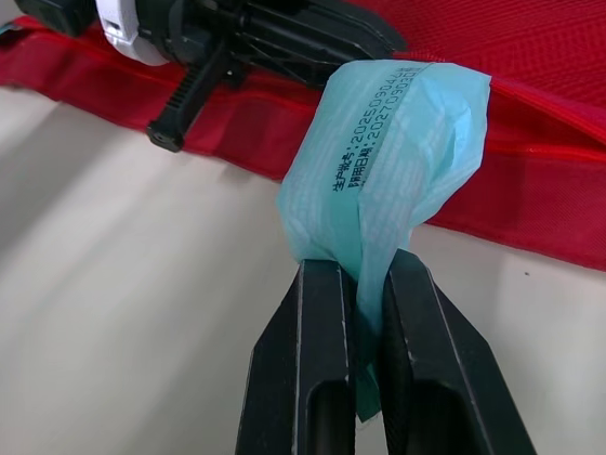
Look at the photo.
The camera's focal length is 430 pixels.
Please tell me the depth of the spot at pixel (154, 255) as seen from the camera.
a: 92 mm b: 195 mm c: 44 mm d: 21 mm
Answer:
b
Less than 80 mm from the camera: is that where the spot at pixel (563, 330) is?
a: Yes b: No
Answer:
b
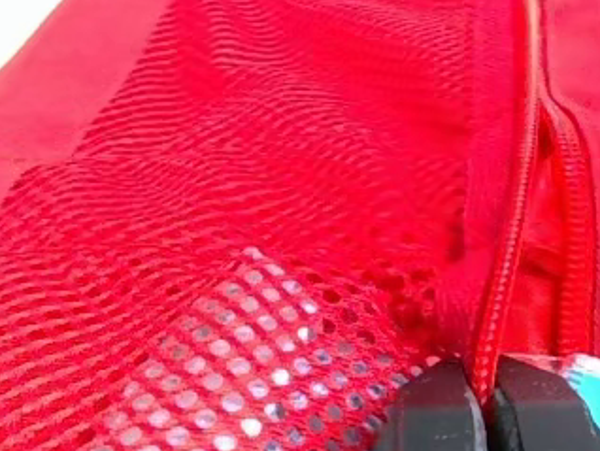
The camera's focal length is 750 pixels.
Please tell me the depth of the spot at pixel (323, 74) as seen from the camera.
a: 88 mm b: 254 mm c: 149 mm
Answer:
c
Less than 200 mm from the camera: is that where the spot at pixel (106, 378) is?
a: Yes b: No
Answer:
a
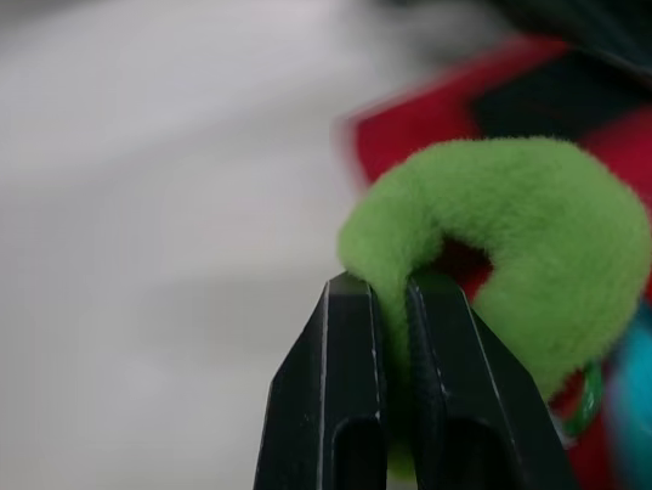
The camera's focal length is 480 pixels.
Please tell me the depth of the spot at pixel (584, 316) as seen from the camera.
a: 78 mm b: 43 mm
Answer:
a
Less than 60 mm from the camera: is that where the spot at pixel (502, 269) is?
a: No b: Yes
Answer:
a
